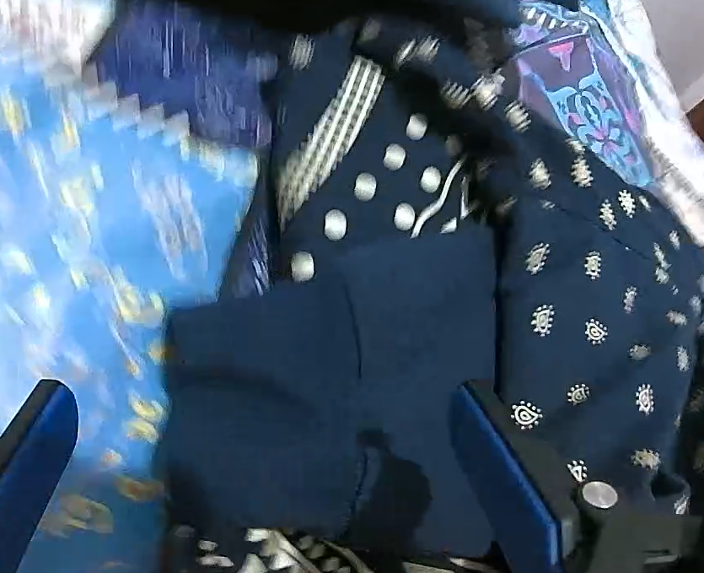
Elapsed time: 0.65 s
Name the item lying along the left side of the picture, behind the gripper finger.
light blue patterned fabric
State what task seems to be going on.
handling or sorting clothes
In this picture, how far from the camera is the point at (72, 250) in millimeters? No need to be exact.
135 millimetres
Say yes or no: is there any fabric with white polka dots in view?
yes
The point located at (557, 312) and the point at (288, 436): which is further from the camera?
the point located at (557, 312)
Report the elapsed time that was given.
The elapsed time is 0.65 s.
